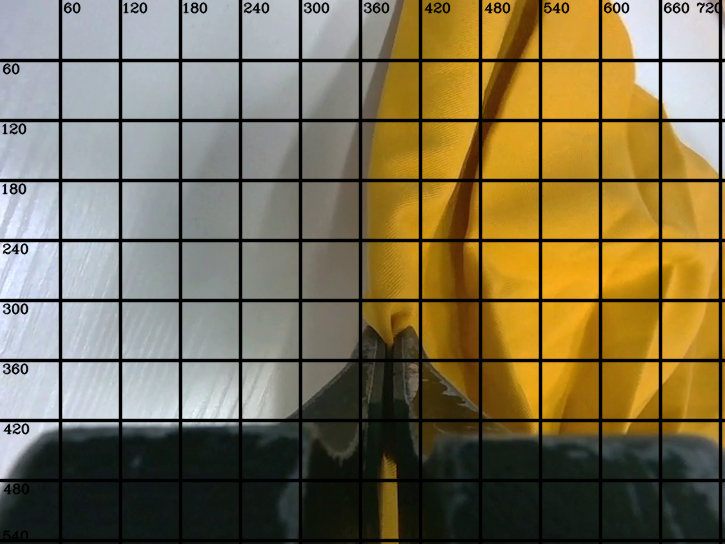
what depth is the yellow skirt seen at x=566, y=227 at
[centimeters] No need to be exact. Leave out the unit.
20
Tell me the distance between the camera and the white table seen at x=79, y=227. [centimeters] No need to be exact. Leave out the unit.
14
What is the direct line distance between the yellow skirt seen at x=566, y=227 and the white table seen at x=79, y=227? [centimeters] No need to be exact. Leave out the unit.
17
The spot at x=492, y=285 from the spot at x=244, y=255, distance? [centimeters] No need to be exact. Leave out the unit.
9
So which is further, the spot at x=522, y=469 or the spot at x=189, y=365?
spot at x=189, y=365
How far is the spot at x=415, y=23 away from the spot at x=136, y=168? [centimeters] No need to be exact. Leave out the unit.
10
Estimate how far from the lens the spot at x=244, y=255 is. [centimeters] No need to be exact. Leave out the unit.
16
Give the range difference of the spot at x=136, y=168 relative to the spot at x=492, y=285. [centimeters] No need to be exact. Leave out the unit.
-4
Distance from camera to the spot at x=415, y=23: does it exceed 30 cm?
nope
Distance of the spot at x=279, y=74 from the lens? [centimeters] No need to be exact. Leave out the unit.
16
